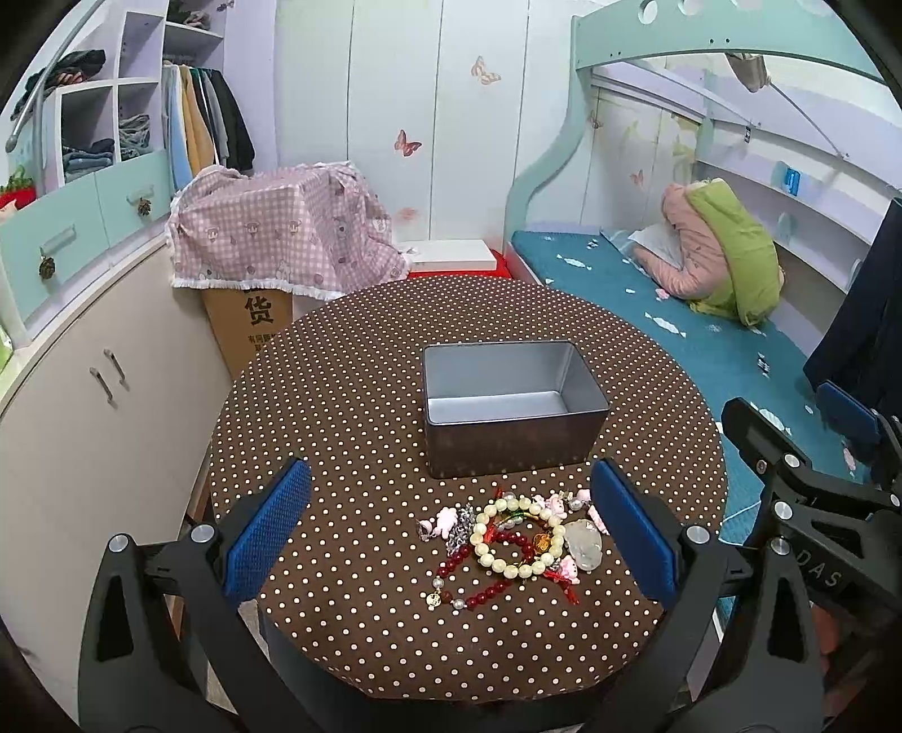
> Estimate the distance between the camera and the grey metal box. I need it in centimetres. No need to be exact.
34 cm.
> Check whether the grey metal box measures more than 9 cm from side to side. Yes or no?
Yes.
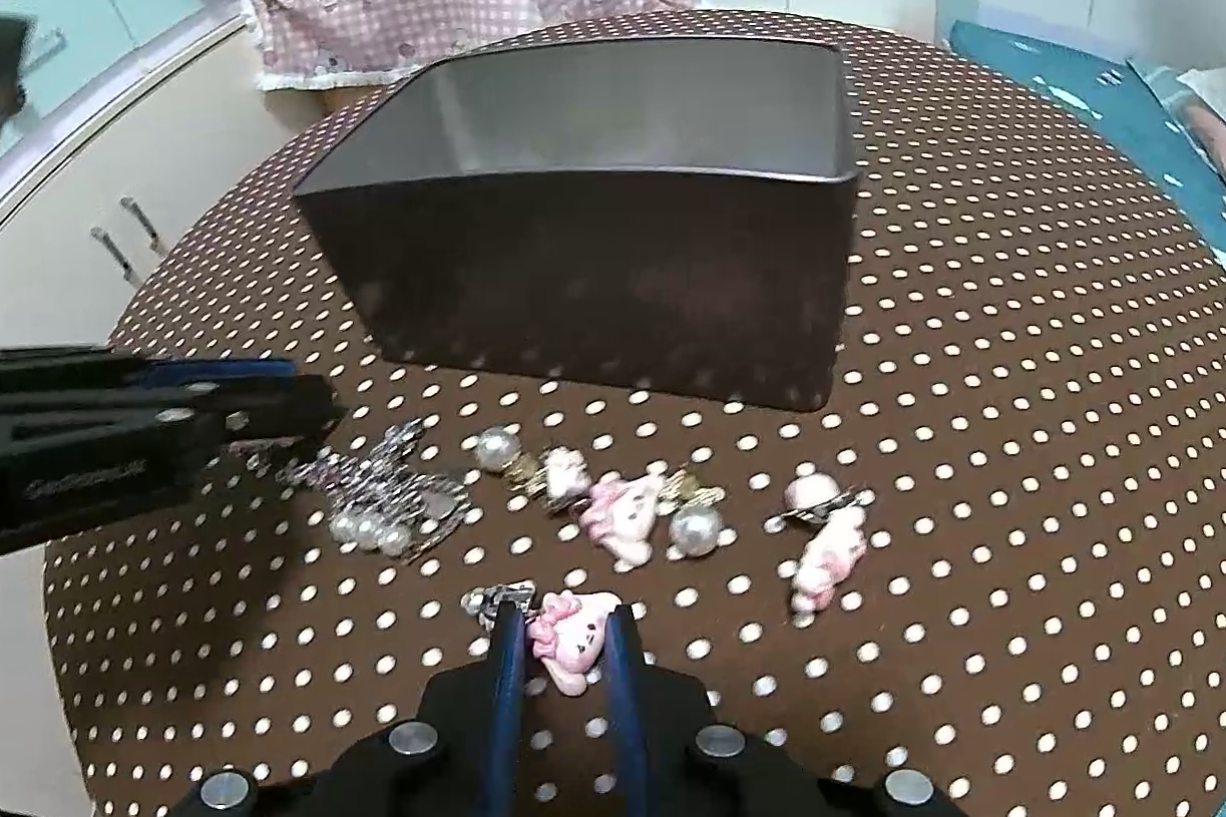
> Estimate the distance between the camera and the pink charm at <621, 514>. I need it in centimetres. No need to be exact.
14 cm.
